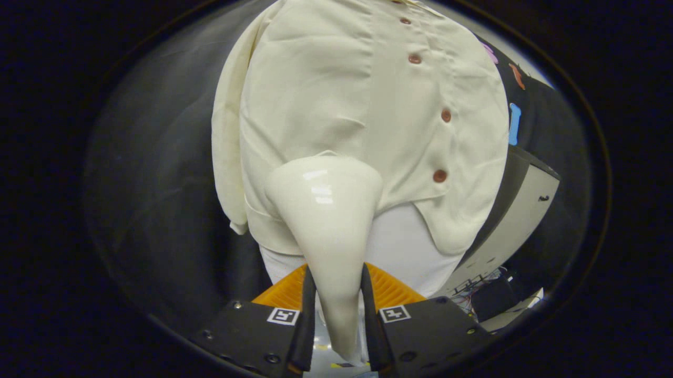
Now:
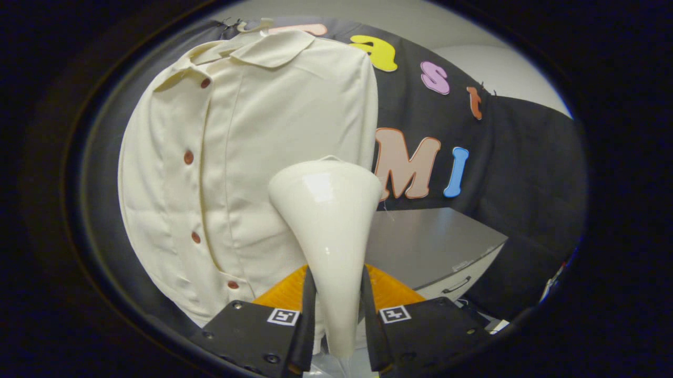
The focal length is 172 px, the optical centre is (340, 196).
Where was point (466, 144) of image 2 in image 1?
[518, 104]
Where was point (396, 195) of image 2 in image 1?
hidden
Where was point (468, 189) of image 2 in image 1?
[523, 142]
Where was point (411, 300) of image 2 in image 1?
on the gripper
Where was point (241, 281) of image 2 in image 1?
[454, 110]
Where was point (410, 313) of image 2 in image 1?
on the gripper
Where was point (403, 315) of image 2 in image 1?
on the gripper
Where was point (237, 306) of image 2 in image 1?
on the gripper
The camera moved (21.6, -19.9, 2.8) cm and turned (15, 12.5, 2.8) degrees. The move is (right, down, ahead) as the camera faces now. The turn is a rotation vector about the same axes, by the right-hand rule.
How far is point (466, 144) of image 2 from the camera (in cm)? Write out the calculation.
Same point in image 1: (518, 104)
Lens distortion: too large to triangulate
Estimated depth ≈ 69.7 cm
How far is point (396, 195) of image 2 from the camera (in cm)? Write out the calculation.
Same point in image 1: hidden, so can't triangulate
Estimated depth ≈ 66.4 cm
